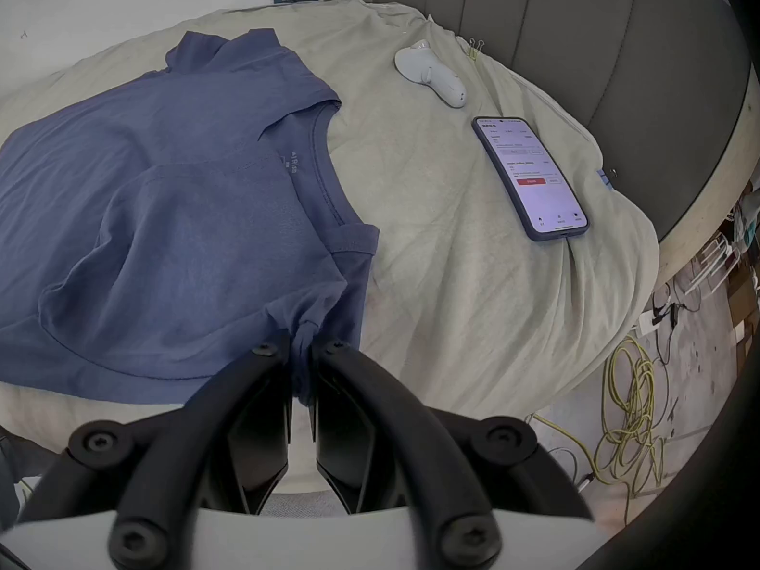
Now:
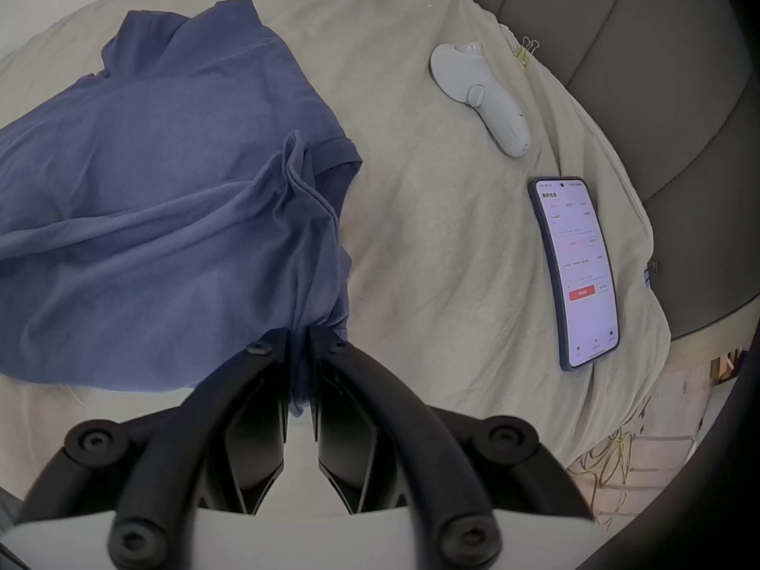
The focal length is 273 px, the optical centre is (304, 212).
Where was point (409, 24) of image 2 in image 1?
[384, 43]
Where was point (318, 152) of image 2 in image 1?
[313, 98]
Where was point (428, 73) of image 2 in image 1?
[393, 67]
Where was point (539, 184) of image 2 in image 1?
[479, 120]
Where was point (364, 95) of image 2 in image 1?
[346, 78]
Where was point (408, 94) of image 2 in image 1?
[377, 77]
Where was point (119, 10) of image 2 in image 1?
[166, 40]
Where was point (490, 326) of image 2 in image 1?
[442, 189]
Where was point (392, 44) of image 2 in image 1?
[369, 53]
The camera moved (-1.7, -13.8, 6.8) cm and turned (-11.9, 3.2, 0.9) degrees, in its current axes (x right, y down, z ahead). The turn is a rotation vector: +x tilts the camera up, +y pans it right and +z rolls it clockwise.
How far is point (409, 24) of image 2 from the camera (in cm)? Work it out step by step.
Match in image 1: (384, 43)
Lens distortion: too large to triangulate
Depth by eye ≈ 26.8 cm
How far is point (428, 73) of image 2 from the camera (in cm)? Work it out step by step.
Match in image 1: (393, 67)
Lens distortion: too large to triangulate
Depth by eye ≈ 22.8 cm
